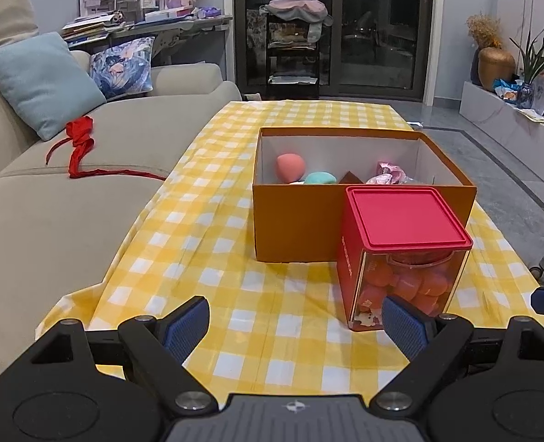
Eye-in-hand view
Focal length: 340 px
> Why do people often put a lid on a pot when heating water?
A lid keeps heat and steam in, so the water boils sooner.
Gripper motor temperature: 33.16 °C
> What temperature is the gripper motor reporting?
33.16 °C
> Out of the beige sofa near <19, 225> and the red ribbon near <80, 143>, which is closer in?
beige sofa
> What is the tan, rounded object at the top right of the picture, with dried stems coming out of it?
It is a vase holding dried plants.
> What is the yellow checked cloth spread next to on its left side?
A long beige sofa.
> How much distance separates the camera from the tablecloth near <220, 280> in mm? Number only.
424
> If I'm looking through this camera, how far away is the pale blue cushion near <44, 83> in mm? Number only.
917
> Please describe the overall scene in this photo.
A robot's black gripper reaches over a table covered with a yellow and white checked cloth, where an open box and a red container stand. A beige sofa with cushions runs along the left, and dark-framed glass doors are at the back of the room. Vases and plants sit on a ledge at the right.
